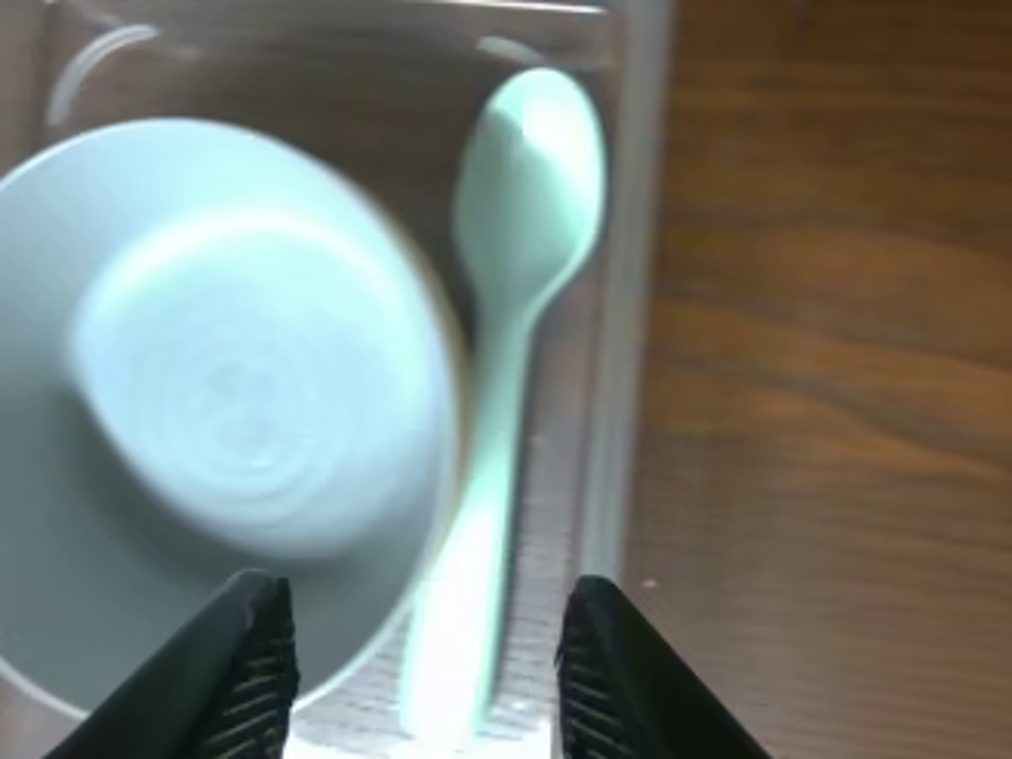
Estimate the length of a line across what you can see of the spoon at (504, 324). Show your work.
Actual size: about 16.2 cm
Endpoints: (422, 734), (555, 71)
Size in the image = sqrt((555 - 422)^2 + (734 - 71)^2) = 676 px
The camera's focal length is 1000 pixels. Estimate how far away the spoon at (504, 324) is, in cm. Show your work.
Depth = focal length * actual size / size in the image = 1000 * 16.2 / 676 = 24.0 cm
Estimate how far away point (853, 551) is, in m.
0.22
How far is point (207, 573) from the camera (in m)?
0.23
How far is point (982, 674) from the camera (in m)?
0.21
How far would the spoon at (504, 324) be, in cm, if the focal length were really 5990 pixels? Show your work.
Depth = focal length * actual size / size in the image = 5990 * 16.2 / 676 = 143.5 cm
